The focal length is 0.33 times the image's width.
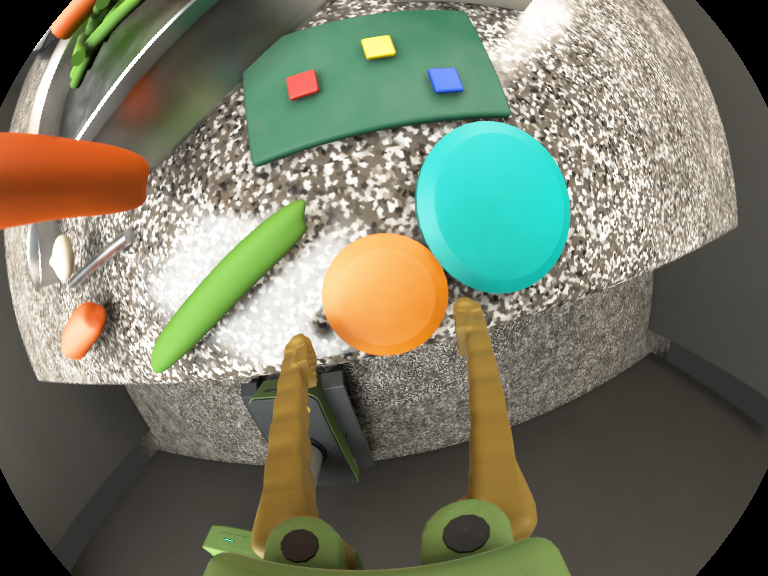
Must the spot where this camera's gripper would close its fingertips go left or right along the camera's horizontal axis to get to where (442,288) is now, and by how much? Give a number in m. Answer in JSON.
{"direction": "right", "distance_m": 0.042}

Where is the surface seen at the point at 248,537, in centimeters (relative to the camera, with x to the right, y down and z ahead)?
(-36.5, 67.1, 37.9)

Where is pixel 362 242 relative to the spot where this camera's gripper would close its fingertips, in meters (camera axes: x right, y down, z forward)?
(-0.013, -0.061, -0.003)

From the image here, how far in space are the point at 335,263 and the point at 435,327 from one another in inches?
3.34

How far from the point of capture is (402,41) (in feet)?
0.430

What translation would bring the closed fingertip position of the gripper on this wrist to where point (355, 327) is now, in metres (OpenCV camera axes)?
(-0.019, -0.002, 0.009)

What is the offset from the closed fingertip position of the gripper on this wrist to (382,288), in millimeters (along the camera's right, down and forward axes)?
(0, -30, 3)

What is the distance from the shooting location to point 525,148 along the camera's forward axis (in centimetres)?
14.9

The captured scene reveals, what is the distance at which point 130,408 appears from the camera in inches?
44.07

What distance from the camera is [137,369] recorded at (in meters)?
0.202

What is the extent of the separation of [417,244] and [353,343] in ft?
0.278

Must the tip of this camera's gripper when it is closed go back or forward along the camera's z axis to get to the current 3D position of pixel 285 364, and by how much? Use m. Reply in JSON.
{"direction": "back", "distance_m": 0.037}

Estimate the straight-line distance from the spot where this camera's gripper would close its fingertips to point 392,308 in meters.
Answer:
0.019

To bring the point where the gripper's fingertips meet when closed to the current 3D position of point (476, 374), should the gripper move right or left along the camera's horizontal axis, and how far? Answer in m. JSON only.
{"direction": "right", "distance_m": 0.036}

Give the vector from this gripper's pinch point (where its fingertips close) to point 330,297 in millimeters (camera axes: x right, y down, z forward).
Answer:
(-36, -24, 4)

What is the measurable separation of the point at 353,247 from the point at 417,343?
84 mm

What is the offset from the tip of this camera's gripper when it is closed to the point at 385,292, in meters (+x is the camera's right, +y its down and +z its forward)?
(0.002, -0.027, 0.003)

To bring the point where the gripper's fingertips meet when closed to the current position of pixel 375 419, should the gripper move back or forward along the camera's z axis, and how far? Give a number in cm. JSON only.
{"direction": "forward", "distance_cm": 98.5}

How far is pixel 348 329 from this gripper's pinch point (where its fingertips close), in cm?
2.6

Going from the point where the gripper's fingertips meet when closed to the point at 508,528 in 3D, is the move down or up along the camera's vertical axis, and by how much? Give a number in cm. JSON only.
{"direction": "down", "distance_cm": 1.6}
